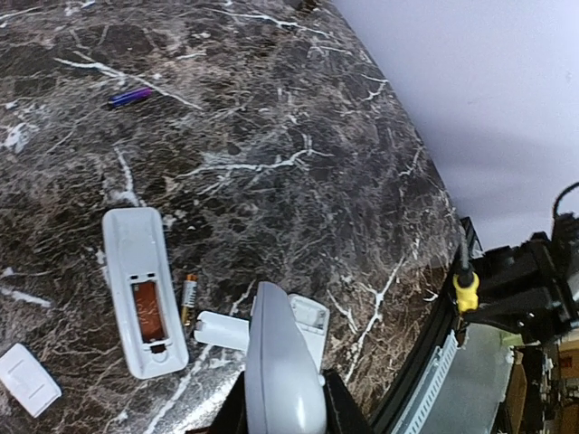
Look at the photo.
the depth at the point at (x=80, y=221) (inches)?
Its depth is about 8.3 inches.
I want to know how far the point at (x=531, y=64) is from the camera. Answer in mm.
Approximately 468 millimetres.
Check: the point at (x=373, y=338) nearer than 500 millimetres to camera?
yep
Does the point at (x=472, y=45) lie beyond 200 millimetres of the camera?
yep
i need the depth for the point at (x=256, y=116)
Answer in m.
0.359 metres.
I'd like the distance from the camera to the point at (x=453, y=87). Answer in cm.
Depth: 61.8 centimetres.
